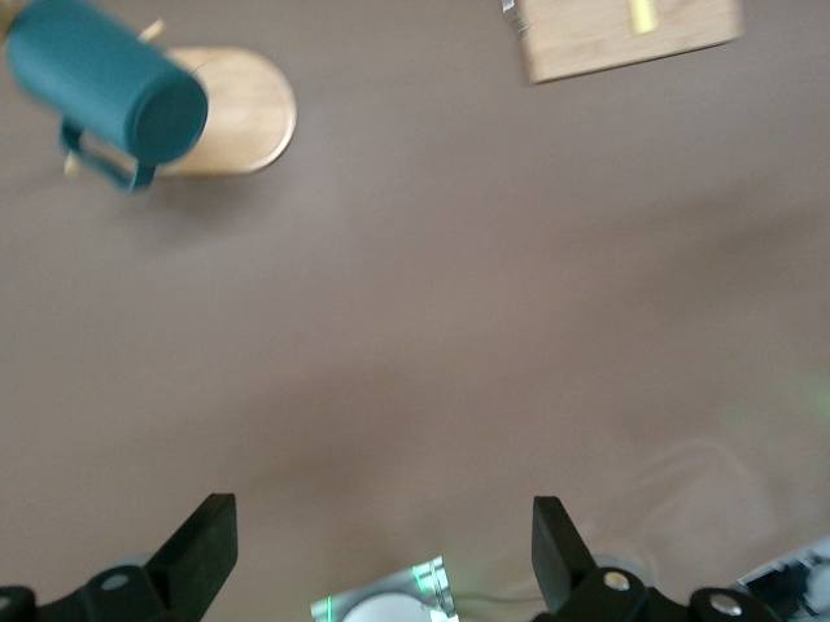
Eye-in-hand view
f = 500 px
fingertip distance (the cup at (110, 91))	13.4 in
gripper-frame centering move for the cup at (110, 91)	left 7.9 in, up 7.9 in
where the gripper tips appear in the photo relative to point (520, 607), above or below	above
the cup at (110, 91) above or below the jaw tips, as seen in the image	above
